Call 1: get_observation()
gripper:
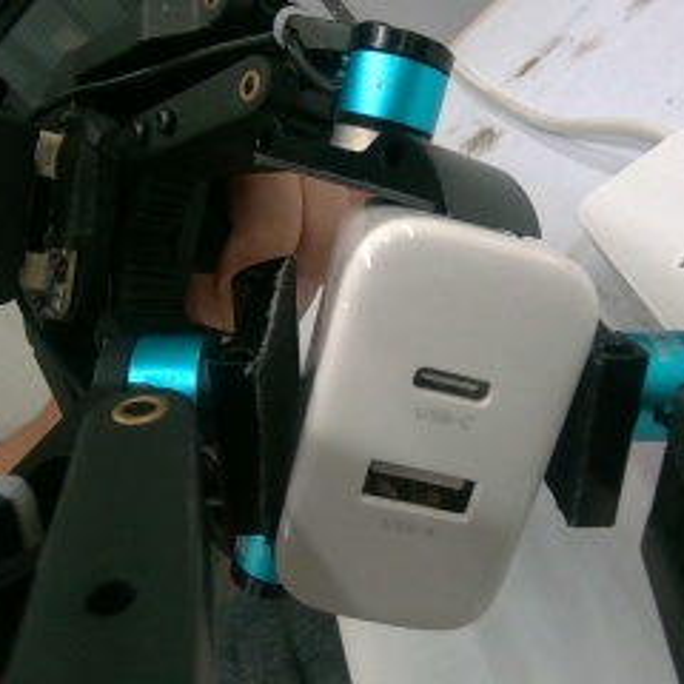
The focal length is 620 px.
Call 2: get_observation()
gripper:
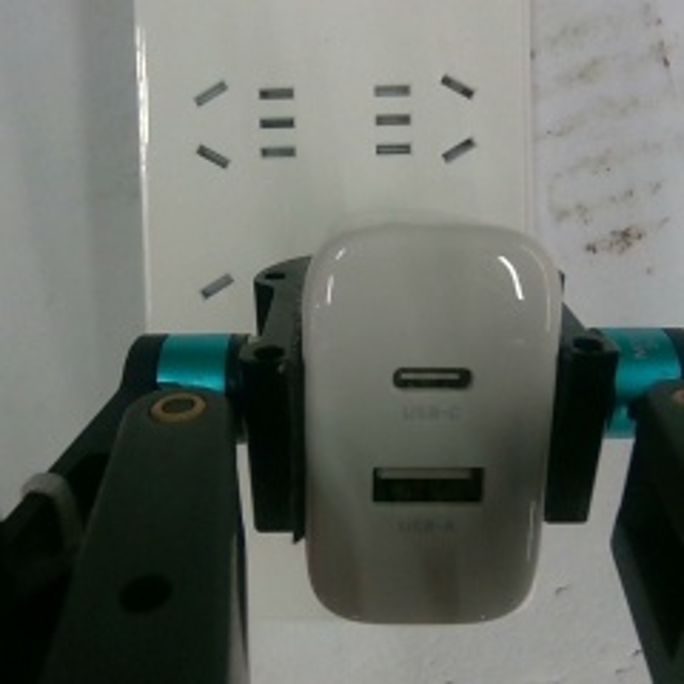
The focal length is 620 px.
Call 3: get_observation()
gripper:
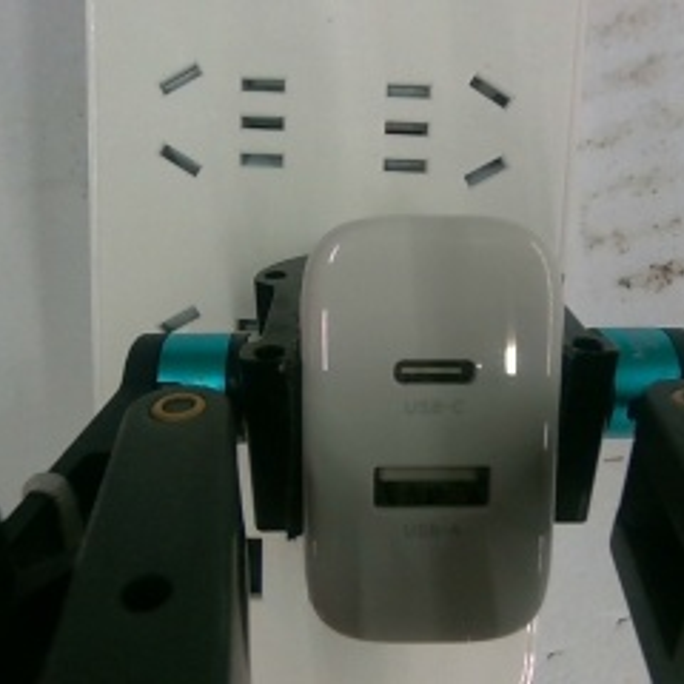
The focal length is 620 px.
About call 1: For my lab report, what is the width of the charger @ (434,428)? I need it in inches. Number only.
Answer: 1.3
